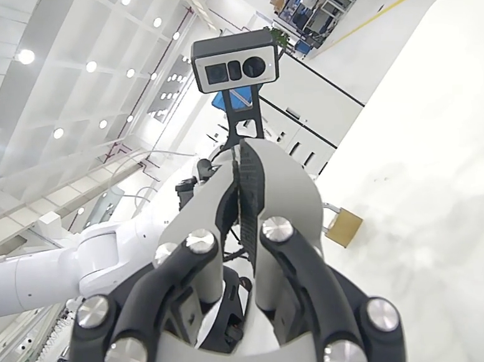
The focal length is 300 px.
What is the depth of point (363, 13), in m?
4.93
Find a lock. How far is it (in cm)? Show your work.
Pixel: (344, 224)
Edges: (329, 238), (344, 210)
Span in pixels = √((344 − 329)² + (238 − 210)²) = 32 px
Actual span ≈ 4.2 cm
Depth = focal length × actual span ÷ span in pixels = 300 × 4.2 ÷ 32 = 39.4 cm
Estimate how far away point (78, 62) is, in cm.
461.2
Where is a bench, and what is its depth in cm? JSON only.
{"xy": [480, 156], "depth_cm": 26.0}
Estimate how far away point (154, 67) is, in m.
6.74
